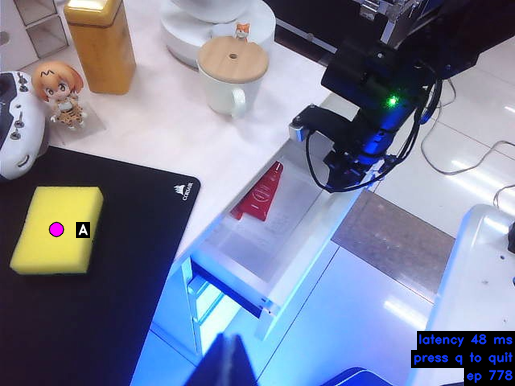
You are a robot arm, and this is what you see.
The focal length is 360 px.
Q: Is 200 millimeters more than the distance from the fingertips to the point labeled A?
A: no
